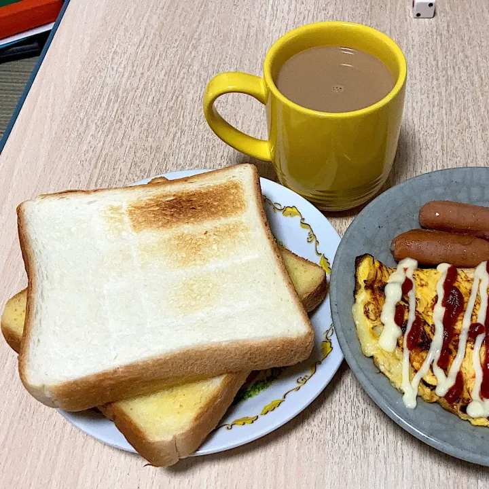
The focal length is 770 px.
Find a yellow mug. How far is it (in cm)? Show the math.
Pixel: (320, 136)
Endpoints: (224, 73), (391, 162)
Span in pixels = sqrt((391 - 224)^2 + (162 - 73)^2) = 189 px
Physical span ≈ 9.6 cm
Distance = focal length * physical span / span in pixels = 770 * 9.6 / 189 = 39.1 cm
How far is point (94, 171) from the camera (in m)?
0.453
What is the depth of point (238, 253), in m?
0.384
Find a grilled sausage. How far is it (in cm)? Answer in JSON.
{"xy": [442, 248], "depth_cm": 38.2}
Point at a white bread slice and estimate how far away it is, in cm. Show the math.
Pixel: (154, 288)
Endpoints: (28, 311), (282, 266)
Span in pixels = sqrt((282 - 28)^2 + (311 - 266)^2) = 258 px
Physical span ≈ 12.3 cm
Distance = focal length * physical span / span in pixels = 770 * 12.3 / 258 = 36.7 cm
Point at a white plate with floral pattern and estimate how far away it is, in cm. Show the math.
Pixel: (271, 384)
Endpoints: (204, 453), (326, 219)
Span in pixels = sqrt((326 - 204)^2 + (453 - 219)^2) = 264 px
Physical span ≈ 12.7 cm
Distance = focal length * physical span / span in pixels = 770 * 12.7 / 264 = 37.0 cm
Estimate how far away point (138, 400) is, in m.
0.354
